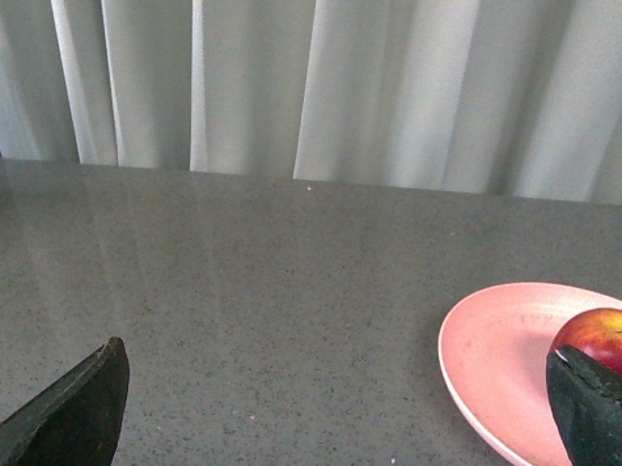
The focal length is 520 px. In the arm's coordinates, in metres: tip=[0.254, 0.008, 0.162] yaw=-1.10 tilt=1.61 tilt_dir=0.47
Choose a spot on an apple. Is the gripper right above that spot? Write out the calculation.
Apple: pixel (616, 335)
Where the gripper would land: below the image
Gap right in the image ≈ 0.226 m
Gap up in the image ≈ 0.208 m
Image right, in the arm's axes = (cos(yaw), sin(yaw)) = (cos(-1.10), sin(-1.10)) = (0.454, -0.891)
Image up, in the arm's axes = (-sin(yaw), cos(yaw)) = (0.891, 0.454)
Move = gap right × image right + gap up × image up = 0.226 × (0.454, -0.891) + 0.208 × (0.891, 0.454) = (0.288, -0.107) m
New position = tip + move = (0.254, 0.008) + (0.288, -0.107) = (0.542, -0.099) m
Length of the move = √(0.288² + (-0.107)²) = 0.307 m
Lined up (within 0.02 m)? 0.307 ≥ 0.02, so no
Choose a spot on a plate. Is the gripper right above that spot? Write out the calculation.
Plate: pixel (496, 334)
Where the gripper would land: below the image
Gap right in the image ≈ 0.188 m
Gap up in the image ≈ 0.292 m
Image right, in the arm's axes = (cos(yaw), sin(yaw)) = (cos(-1.10), sin(-1.10)) = (0.454, -0.891)
Image up, in the arm's axes = (-sin(yaw), cos(yaw)) = (0.891, 0.454)
Move = gap right × image right + gap up × image up = 0.188 × (0.454, -0.891) + 0.292 × (0.891, 0.454) = (0.346, -0.035) m
New position = tip + move = (0.254, 0.008) + (0.346, -0.035) = (0.600, -0.027) m
Length of the move = √(0.346² + (-0.035)²) = 0.348 m
Lined up (within 0.02 m)? 0.348 ≥ 0.02, so no
